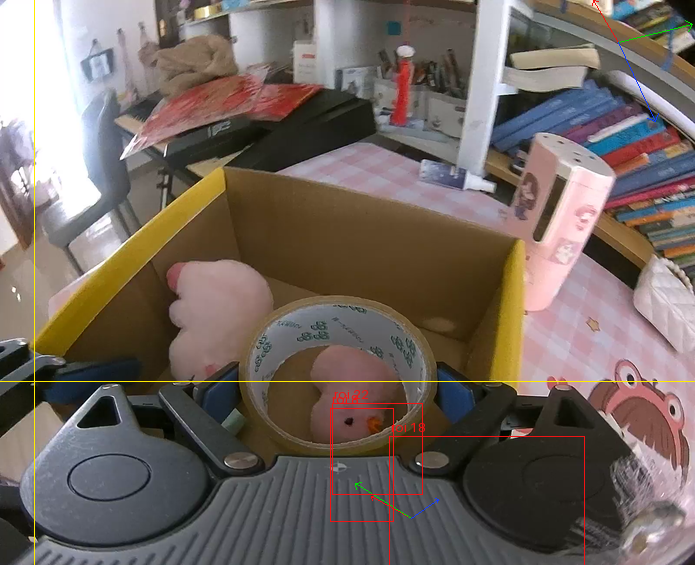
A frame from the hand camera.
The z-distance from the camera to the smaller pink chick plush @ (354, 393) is 0.186 meters.
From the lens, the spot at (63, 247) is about 0.961 meters away.
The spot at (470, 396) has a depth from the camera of 0.092 meters.
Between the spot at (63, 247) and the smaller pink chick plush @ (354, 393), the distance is 1.382 meters.
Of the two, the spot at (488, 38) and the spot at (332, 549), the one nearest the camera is the spot at (332, 549).
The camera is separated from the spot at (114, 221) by 1.540 meters.
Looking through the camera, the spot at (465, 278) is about 0.212 meters away.
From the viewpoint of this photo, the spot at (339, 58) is 0.616 meters away.
